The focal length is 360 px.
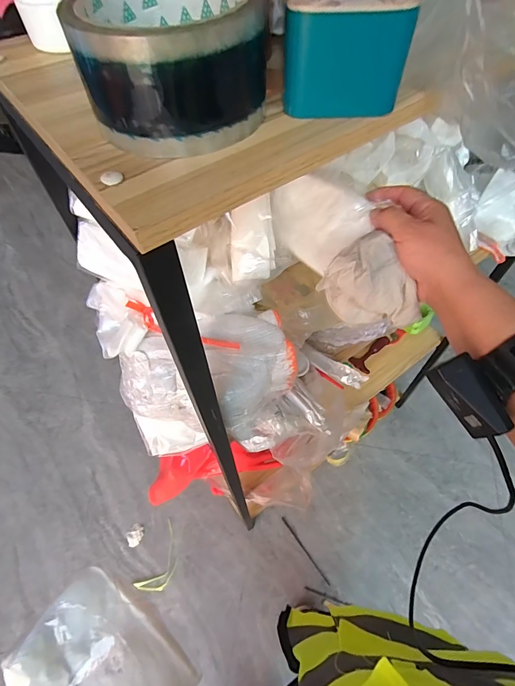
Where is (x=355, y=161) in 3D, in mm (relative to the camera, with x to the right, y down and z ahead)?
(133, -245, 505)

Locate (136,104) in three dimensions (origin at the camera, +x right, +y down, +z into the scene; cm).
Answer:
(-6.0, -11.7, 18.5)

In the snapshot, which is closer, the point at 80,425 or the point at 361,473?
the point at 361,473

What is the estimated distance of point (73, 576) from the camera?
1.139 m

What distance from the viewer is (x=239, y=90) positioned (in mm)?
194

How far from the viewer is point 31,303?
1655 millimetres

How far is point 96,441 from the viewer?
1381 mm

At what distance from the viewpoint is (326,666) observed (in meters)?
0.318

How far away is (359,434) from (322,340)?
0.714 metres

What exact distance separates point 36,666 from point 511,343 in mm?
437

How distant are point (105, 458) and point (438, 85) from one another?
1.444 m

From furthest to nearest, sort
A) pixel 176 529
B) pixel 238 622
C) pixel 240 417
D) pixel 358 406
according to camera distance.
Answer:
pixel 176 529 > pixel 238 622 > pixel 358 406 > pixel 240 417

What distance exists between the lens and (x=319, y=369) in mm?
537

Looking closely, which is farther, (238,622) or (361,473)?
(361,473)

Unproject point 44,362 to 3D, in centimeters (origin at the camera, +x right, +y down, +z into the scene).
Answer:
(-91.6, 8.5, 155.1)

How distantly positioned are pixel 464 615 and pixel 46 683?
1225 mm

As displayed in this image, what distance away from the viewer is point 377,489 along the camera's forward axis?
1179 millimetres

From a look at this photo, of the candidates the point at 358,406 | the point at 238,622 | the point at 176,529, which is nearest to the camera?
the point at 358,406

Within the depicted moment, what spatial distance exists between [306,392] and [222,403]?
0.165 m

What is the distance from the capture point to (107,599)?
0.305 meters

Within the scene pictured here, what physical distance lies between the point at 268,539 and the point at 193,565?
0.827 feet

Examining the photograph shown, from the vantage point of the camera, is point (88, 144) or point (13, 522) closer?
point (88, 144)

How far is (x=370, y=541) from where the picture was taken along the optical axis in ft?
3.637
